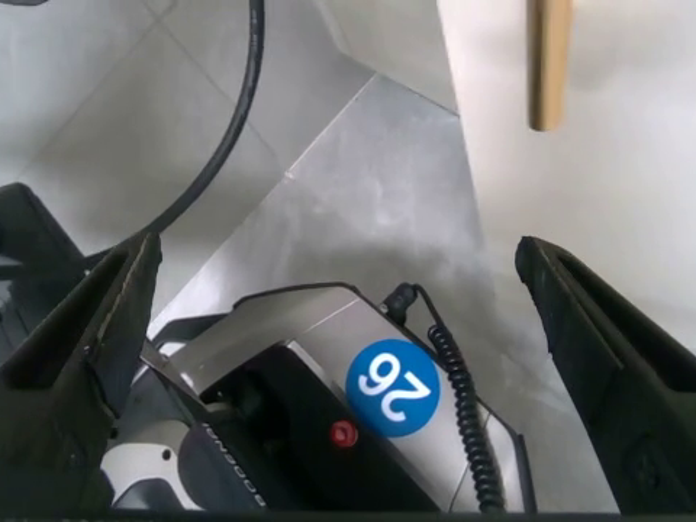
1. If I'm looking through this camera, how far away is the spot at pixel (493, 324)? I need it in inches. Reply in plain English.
Looks like 28 inches.
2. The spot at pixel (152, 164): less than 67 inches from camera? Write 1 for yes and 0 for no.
1
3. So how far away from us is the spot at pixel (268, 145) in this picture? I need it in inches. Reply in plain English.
33 inches, roughly.
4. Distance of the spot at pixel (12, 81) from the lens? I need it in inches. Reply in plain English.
It's roughly 20 inches from the lens.
